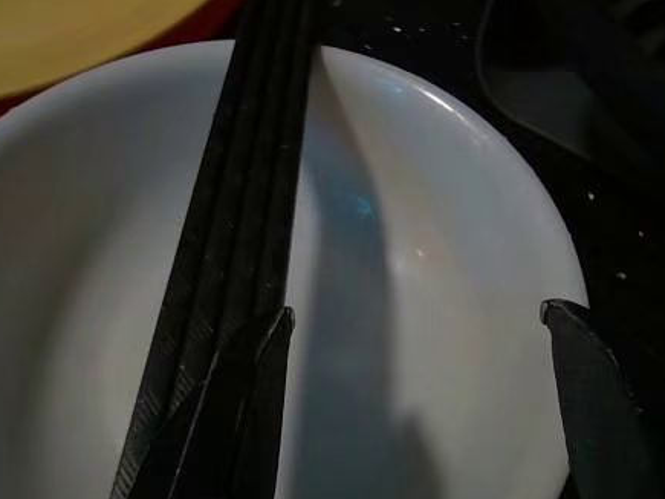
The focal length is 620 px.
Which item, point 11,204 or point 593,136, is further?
point 593,136

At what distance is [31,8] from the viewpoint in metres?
0.219

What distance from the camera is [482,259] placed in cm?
16.2

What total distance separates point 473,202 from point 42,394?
4.57 inches

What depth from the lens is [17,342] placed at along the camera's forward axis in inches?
5.90

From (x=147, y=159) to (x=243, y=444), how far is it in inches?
4.57

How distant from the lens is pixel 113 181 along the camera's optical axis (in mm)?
170

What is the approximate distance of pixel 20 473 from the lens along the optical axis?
13.5 centimetres

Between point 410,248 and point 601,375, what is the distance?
0.097 meters

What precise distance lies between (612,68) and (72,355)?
165 mm

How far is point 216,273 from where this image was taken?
5.12 inches

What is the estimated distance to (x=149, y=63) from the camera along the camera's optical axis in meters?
0.169

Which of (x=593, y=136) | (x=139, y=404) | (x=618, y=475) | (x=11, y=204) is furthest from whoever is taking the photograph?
(x=593, y=136)

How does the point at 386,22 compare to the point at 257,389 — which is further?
the point at 386,22

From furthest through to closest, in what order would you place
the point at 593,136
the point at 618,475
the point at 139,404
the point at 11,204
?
the point at 593,136, the point at 11,204, the point at 139,404, the point at 618,475

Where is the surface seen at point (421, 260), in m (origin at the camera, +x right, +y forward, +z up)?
(0.025, 0.177, -0.003)

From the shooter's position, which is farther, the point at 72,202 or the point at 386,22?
the point at 386,22

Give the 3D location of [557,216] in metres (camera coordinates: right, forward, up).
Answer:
(0.054, 0.146, 0.008)

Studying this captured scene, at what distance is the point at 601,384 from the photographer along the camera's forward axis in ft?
0.280

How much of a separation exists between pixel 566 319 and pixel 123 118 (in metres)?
0.125

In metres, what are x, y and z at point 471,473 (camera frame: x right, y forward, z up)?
(0.030, 0.131, -0.048)

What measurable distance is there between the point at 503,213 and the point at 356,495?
0.077 m

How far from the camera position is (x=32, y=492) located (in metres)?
0.134
